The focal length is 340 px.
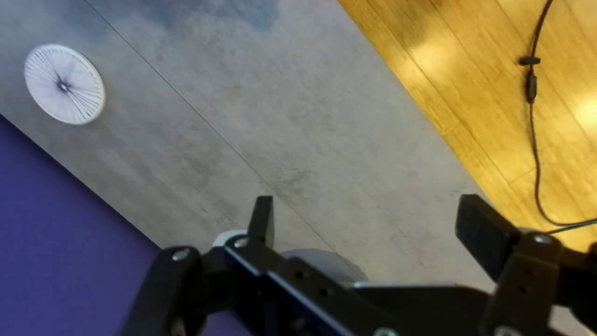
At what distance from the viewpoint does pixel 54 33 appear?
433 millimetres

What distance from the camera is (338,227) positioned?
0.51 m

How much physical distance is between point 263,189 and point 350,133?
0.15 meters

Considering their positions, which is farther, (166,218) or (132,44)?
(166,218)

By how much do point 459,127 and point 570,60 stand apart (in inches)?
14.69

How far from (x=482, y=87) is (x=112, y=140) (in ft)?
3.69

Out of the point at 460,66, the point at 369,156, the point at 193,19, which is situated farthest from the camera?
the point at 460,66

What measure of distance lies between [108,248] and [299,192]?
301 millimetres

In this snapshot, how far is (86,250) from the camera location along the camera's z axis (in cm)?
48.8

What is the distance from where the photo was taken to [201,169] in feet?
1.61

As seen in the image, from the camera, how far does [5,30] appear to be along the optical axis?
0.44 m

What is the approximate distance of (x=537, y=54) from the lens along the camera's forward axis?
42.68 inches

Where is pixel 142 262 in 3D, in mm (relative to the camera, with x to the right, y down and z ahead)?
(-250, 147, 540)

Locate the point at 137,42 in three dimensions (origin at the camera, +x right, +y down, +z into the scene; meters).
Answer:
(-0.202, -0.158, 0.426)

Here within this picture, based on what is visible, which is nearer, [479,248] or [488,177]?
[479,248]

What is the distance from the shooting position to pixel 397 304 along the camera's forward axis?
0.09 metres

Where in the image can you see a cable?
(537, 158)

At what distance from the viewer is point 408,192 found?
18.51 inches
